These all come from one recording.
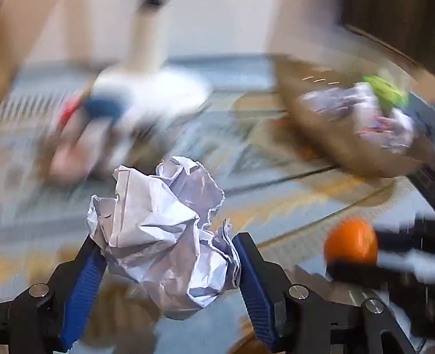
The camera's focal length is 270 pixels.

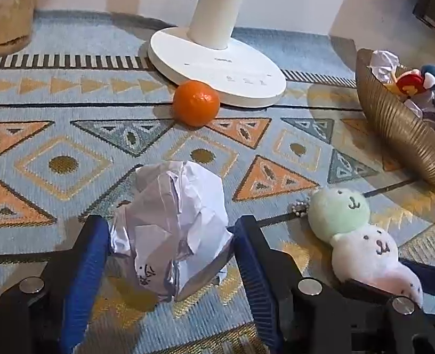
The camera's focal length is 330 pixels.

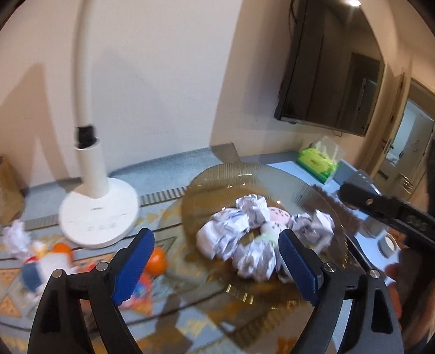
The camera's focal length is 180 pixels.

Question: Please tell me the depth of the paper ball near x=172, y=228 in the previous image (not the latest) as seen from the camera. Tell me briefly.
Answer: Looks like 12 cm.

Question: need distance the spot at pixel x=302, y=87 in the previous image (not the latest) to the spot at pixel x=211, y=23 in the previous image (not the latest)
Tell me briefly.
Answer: Close to 14 cm.

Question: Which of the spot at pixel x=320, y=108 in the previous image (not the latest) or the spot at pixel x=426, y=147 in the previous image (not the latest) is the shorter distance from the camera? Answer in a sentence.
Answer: That would be the spot at pixel x=426, y=147 in the previous image (not the latest).

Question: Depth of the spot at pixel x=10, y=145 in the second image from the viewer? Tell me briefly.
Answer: 18 cm from the camera.

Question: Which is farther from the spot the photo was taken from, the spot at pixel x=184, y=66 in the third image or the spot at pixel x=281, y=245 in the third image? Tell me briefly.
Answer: Farther: the spot at pixel x=184, y=66 in the third image

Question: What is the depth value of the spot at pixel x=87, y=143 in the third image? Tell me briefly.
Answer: Maybe 21 cm.

